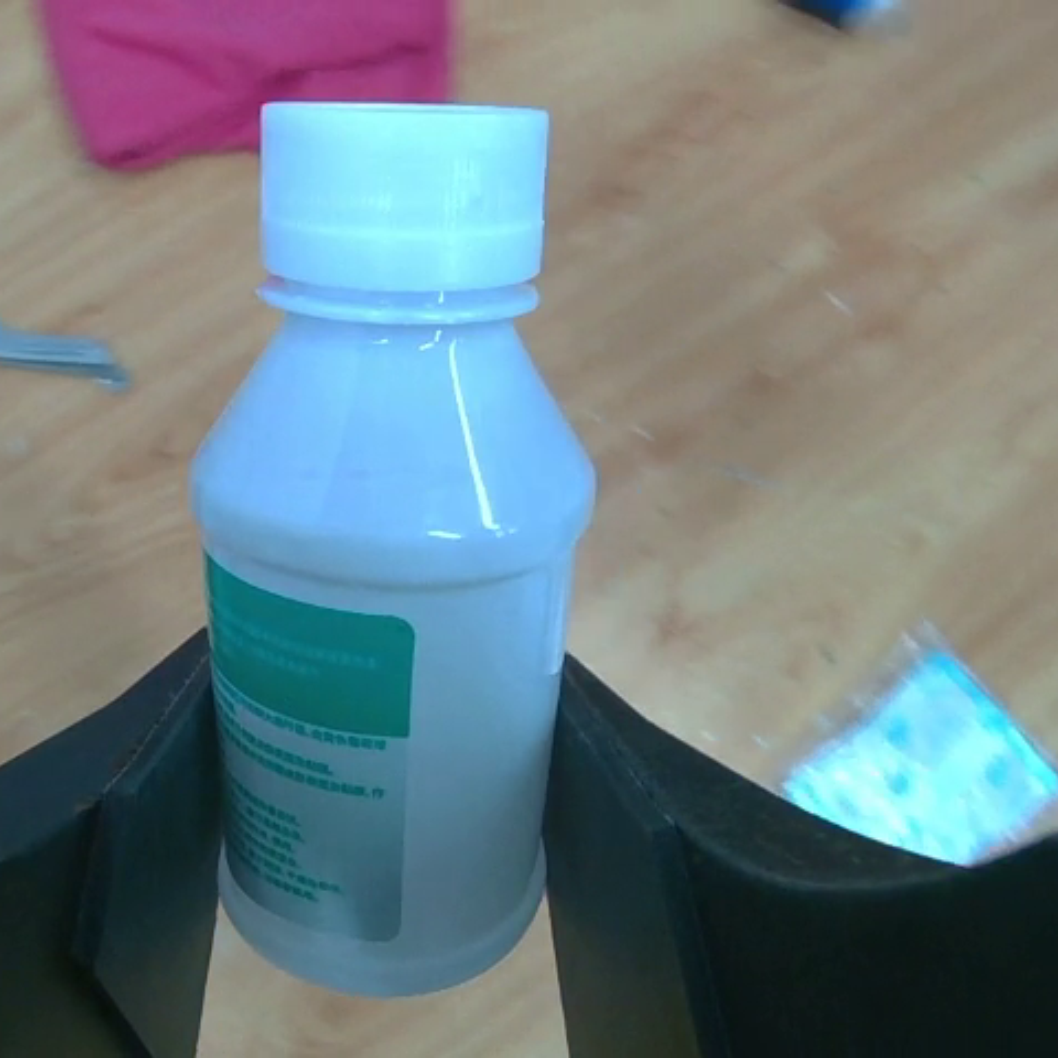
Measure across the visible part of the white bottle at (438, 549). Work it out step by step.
Real size ≈ 4.1 cm
Edge pixels: (206, 549), (574, 549)
Size in pixels = 574 - 206 = 368 px
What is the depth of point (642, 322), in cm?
39.7
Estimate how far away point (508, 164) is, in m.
0.09
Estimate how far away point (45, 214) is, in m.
0.39
